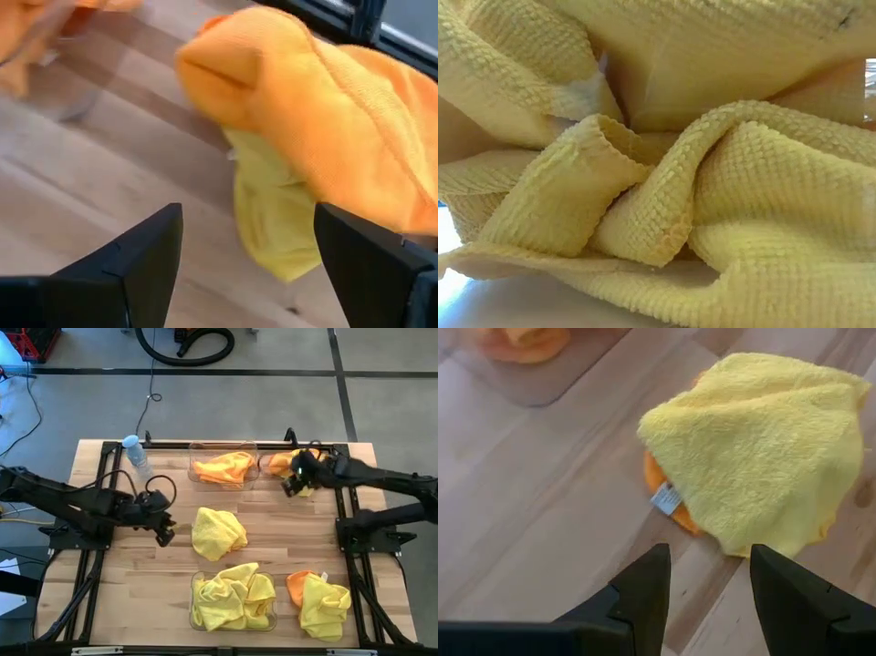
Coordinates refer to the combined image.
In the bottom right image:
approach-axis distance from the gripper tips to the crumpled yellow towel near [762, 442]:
14.0 cm
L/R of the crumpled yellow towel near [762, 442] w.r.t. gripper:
right
